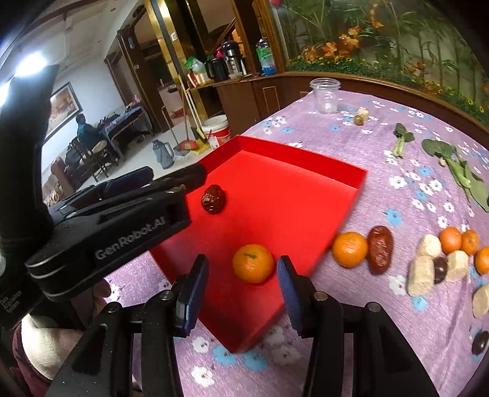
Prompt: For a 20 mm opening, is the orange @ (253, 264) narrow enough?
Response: Nope

